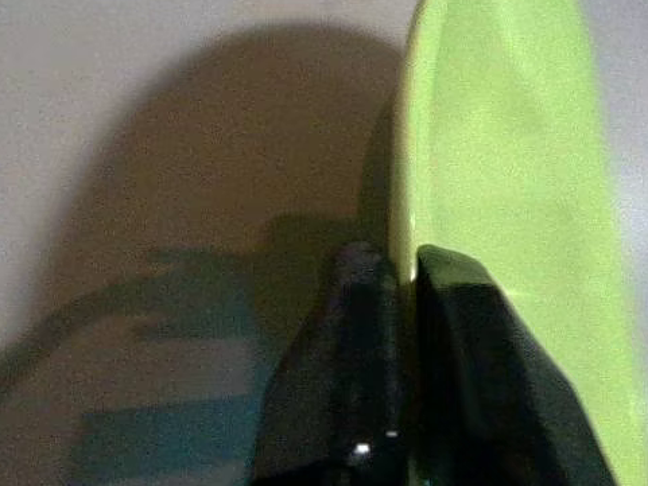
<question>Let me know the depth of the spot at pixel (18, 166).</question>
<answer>99 mm</answer>
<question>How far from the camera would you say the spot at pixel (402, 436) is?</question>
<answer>61 mm</answer>
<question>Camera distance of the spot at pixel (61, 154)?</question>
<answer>104 mm</answer>
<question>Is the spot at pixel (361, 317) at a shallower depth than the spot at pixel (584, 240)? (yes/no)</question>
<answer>yes</answer>
